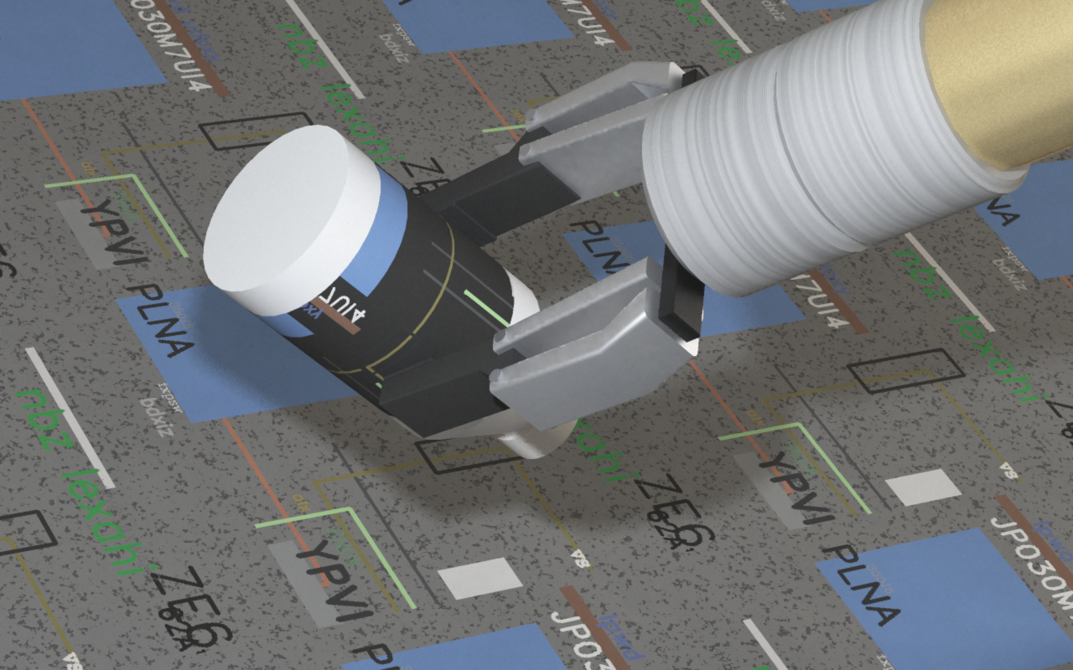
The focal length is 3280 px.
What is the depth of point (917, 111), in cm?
92.4
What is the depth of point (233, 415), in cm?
133.4
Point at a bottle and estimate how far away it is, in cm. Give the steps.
Location: (362, 272)
Edges: (236, 175), (452, 352)
Size in pixels = sqrt((452 - 236)**2 + (352 - 175)**2) = 279 px
Real size ~ 9.0 cm
Depth = focal length * real size / size in pixels = 3280 * 9.0 / 279 = 105.8 cm
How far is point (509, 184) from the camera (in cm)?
106.1
